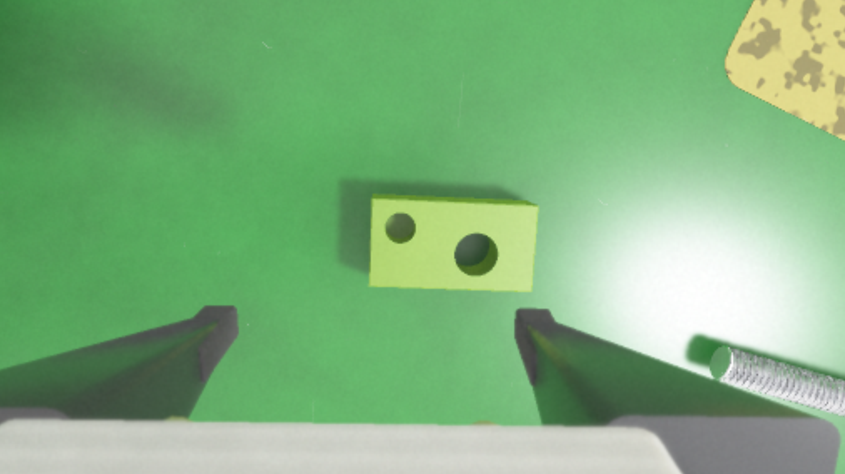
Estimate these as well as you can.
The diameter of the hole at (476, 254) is 1.8cm.
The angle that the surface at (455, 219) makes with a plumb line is 90 deg.
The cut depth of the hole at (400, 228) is 1.4cm.
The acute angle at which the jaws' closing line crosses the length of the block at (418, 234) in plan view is 2 deg.
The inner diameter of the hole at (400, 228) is 1.2cm.
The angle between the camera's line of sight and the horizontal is 81 deg.
